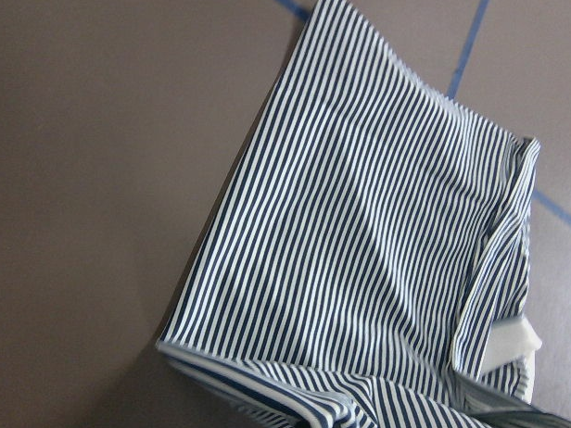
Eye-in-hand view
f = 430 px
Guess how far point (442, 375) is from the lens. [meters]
0.363m.

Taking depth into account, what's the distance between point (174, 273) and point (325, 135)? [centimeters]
Straight line: 16.0cm.

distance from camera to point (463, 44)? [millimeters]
Maybe 442mm.

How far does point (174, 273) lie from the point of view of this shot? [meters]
I'd estimate 0.297m.

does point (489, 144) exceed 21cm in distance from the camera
Yes.

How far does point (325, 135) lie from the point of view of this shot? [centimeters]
35.0cm, roughly.

